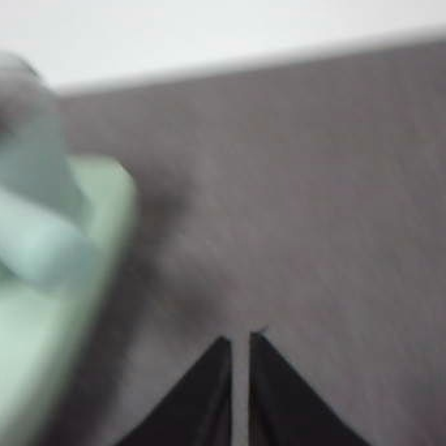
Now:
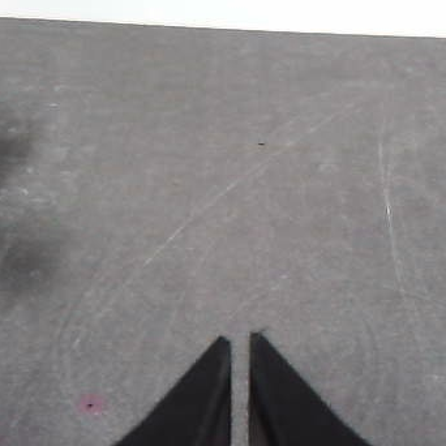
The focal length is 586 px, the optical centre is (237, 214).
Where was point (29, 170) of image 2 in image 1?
[190, 223]
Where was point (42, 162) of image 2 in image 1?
[199, 213]
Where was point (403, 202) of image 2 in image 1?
out of view
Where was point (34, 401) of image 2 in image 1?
hidden
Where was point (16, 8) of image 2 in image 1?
[161, 71]
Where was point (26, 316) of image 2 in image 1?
hidden
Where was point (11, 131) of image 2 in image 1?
[170, 188]
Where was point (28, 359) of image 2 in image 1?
hidden
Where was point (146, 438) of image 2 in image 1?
on the gripper
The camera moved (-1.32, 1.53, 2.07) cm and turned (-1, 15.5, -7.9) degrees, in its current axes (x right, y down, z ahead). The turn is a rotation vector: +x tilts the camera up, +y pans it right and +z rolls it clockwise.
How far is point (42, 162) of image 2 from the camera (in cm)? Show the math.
Match in image 1: (199, 213)
Lens distortion: small
Without the rotation = (199, 213) rotated by (1, -15.5, 7.9) degrees = (35, 185)
Shift in y = 185 - 162 = 23 px
Pixels from centre = 185 - 214 = -29 px
Depth = (focal length * move down - pixels from centre * move ahead) / shift = (586 * 1.53 - (-29) * 2.07) / 23 = (896.58 - (-60.03)) / 23 = 956.61 / 23 = 41.6 cm
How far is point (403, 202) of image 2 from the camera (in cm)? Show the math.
Match in image 1: out of view, so can't triangulate
Depth by eye: about 39.7 cm
